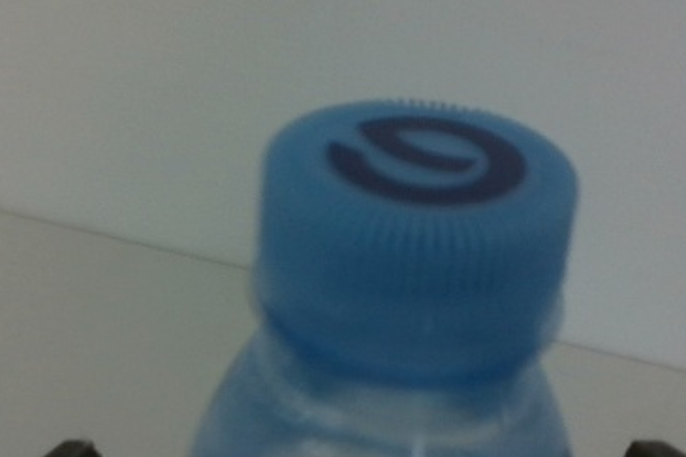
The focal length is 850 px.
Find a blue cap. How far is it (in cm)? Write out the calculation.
Position in the image: (420, 192)
Opposite edges: (261, 223), (563, 261)
Size in pixels = sqrt((563 - 261)^2 + (261 - 223)^2) = 304 px
Actual size ≈ 12.5 cm
Depth = focal length * actual size / size in pixels = 850 * 12.5 / 304 = 35.0 cm
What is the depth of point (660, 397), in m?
0.318
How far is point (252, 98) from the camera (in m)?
0.336
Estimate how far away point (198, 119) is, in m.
0.349
